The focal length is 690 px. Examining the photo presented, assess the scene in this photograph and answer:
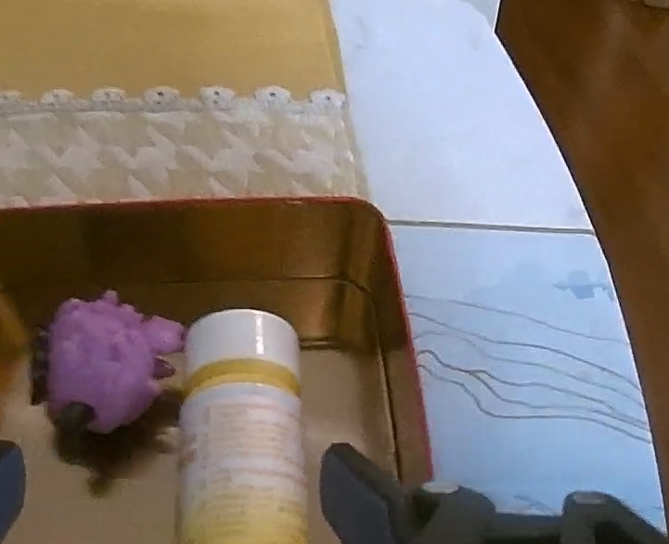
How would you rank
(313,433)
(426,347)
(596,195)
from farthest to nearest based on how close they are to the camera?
(596,195), (426,347), (313,433)

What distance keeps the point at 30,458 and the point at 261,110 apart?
248 millimetres

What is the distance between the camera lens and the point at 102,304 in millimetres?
248

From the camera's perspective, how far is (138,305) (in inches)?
11.88

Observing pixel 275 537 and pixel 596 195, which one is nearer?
pixel 275 537

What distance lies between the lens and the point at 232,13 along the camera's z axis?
1.602 ft

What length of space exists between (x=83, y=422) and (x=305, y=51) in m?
0.32

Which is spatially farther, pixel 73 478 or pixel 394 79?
pixel 394 79

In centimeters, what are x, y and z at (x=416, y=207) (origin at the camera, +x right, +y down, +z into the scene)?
(4.5, -3.4, 37.1)

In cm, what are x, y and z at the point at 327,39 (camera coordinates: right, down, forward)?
(0.0, -16.4, 47.3)

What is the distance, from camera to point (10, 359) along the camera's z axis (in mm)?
283

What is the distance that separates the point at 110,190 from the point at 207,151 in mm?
60

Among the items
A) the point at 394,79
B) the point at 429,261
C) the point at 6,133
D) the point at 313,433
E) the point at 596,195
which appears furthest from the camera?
the point at 596,195

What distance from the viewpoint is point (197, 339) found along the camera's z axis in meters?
0.24

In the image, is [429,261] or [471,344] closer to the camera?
[471,344]

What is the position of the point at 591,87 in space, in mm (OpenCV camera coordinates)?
(757, -517, 1842)

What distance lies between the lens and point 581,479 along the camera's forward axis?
0.28 m

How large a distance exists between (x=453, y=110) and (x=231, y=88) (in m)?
0.14

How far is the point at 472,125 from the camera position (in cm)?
42.5

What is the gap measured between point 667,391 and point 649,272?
294mm

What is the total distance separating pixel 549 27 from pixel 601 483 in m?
2.06

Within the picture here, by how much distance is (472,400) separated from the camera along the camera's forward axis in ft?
0.98

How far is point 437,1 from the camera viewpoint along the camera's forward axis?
1.745 ft
